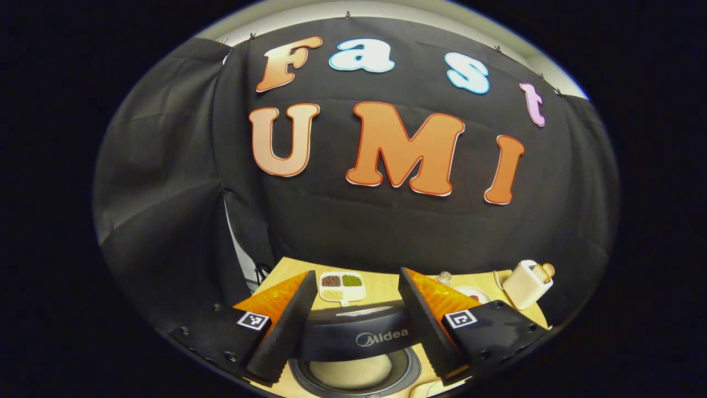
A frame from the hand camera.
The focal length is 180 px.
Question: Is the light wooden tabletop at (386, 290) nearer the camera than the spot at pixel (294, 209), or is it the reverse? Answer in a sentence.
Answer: Depth-wise, of the light wooden tabletop at (386, 290) and the spot at pixel (294, 209), the nearer is the light wooden tabletop at (386, 290).

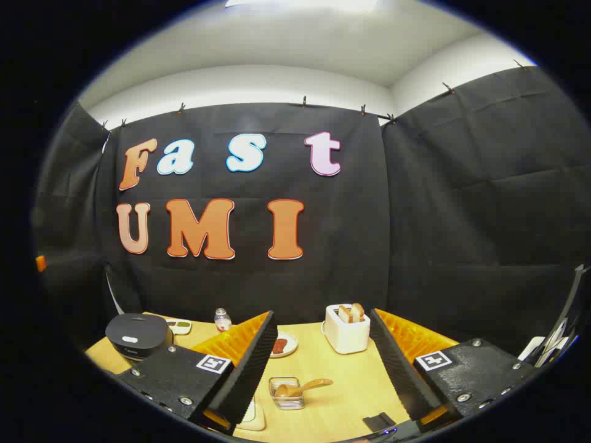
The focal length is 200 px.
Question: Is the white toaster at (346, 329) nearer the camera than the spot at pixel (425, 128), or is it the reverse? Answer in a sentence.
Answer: Depth-wise, of the white toaster at (346, 329) and the spot at pixel (425, 128), the nearer is the white toaster at (346, 329).

